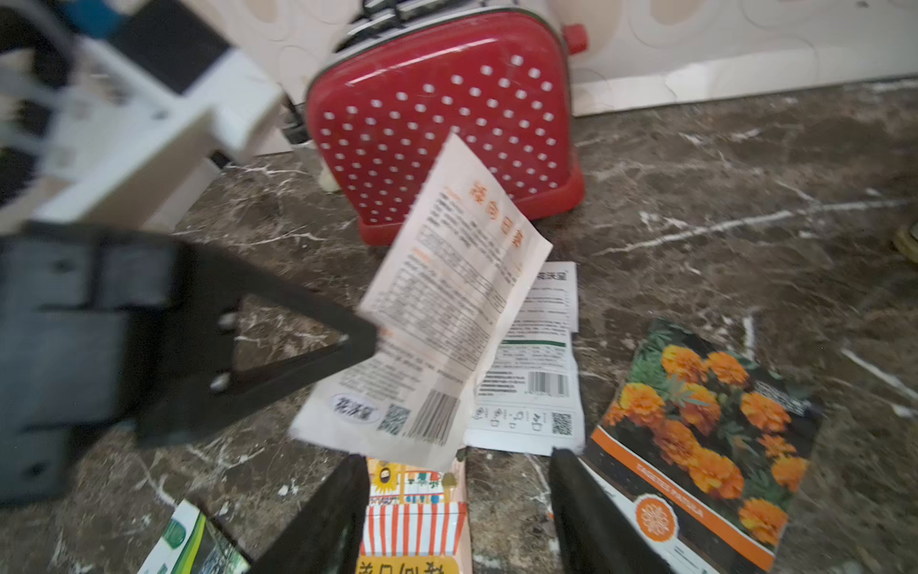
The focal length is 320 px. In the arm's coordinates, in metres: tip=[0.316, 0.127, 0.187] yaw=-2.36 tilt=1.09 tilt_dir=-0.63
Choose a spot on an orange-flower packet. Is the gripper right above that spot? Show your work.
Orange-flower packet: at (705, 422)
Where the gripper would land: (530, 502)
Gap right in the image ≈ 0.129 m
Gap up in the image ≈ 0.044 m
Image right, in the arm's axes = (cos(yaw), sin(yaw)) = (cos(-2.36), sin(-2.36)) = (-0.710, -0.704)
Image up, in the arm's axes = (-sin(yaw), cos(yaw)) = (0.704, -0.710)
Move = gap right * image right + gap up * image up = 0.129 * (-0.710, -0.704) + 0.044 * (0.704, -0.710) = (-0.061, -0.122) m
New position = tip + move = (0.316, 0.127) + (-0.061, -0.122) = (0.255, 0.005) m
Distance to move = sqrt((-0.061)^2 + (-0.122)^2) = 0.136 m
Lined up (within 0.02 m)? 0.136 >= 0.02, so no
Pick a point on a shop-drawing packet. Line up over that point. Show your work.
Shop-drawing packet: at (447, 307)
Where the gripper would land: (530, 502)
Gap right in the image ≈ -0.024 m
Gap up in the image ≈ 0.088 m
Image right, in the arm's axes = (cos(yaw), sin(yaw)) = (cos(-2.36), sin(-2.36)) = (-0.710, -0.704)
Image up, in the arm's axes = (-sin(yaw), cos(yaw)) = (0.704, -0.710)
Move = gap right * image right + gap up * image up = -0.024 * (-0.710, -0.704) + 0.088 * (0.704, -0.710) = (0.079, -0.046) m
New position = tip + move = (0.316, 0.127) + (0.079, -0.046) = (0.395, 0.081) m
Distance to move = sqrt(0.079^2 + (-0.046)^2) = 0.091 m
Already lined up (within 0.02 m)? 0.091 >= 0.02, so no
